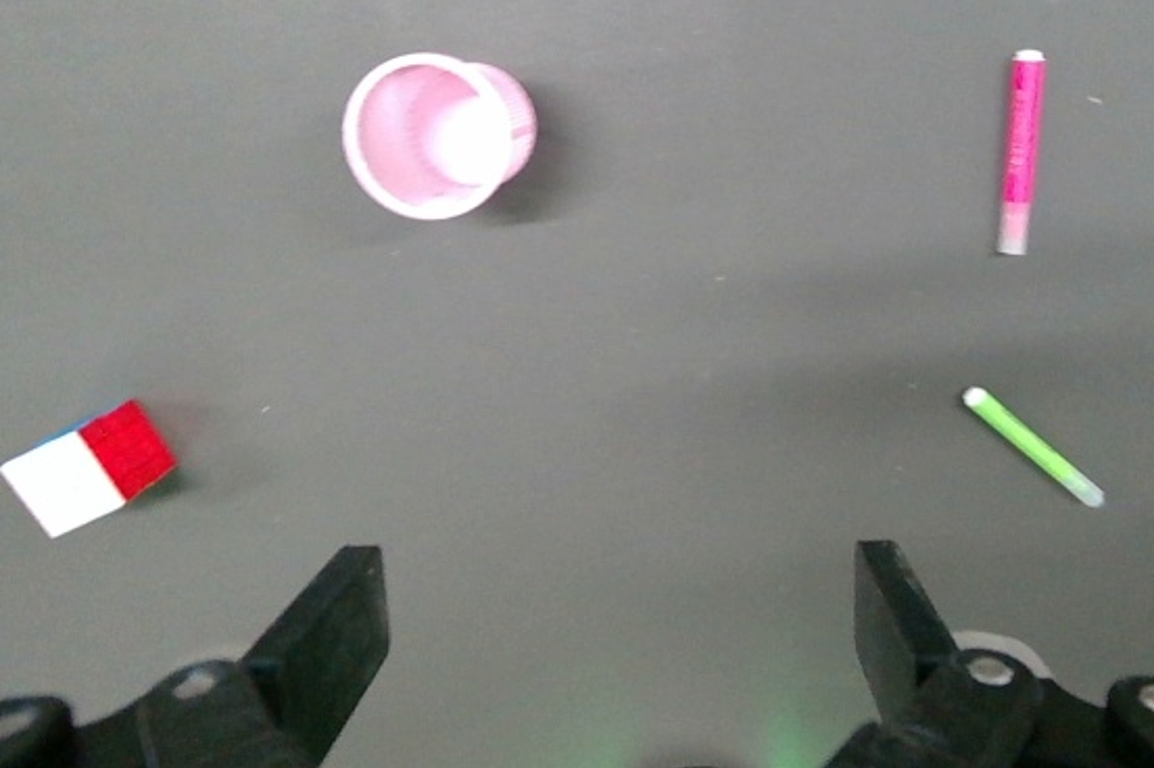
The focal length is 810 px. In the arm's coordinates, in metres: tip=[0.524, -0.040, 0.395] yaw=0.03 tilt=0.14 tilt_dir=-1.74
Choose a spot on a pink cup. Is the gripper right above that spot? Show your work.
Pink cup: at (439, 126)
Going straight down, the gripper lands at: (675, 250)
Error right in the picture ≈ -0.152 m
Error up in the picture ≈ 0.088 m
Picture right, in the arm's axes = (cos(yaw), sin(yaw)) = (cos(0.03), sin(0.03)) = (1.000, 0.030)
Picture up, in the arm's axes = (-sin(yaw), cos(yaw)) = (-0.030, 1.000)
Move = error right × picture right + error up × picture up = -0.152 × (1.000, 0.030) + 0.088 × (-0.030, 1.000) = (-0.155, 0.083) m
New position = tip + move = (0.524, -0.040) + (-0.155, 0.083) = (0.369, 0.043) m
Length of the move = √((-0.155)² + 0.083²) = 0.176 m
Lined up (within 0.02 m)? 0.176 ≥ 0.02, so no
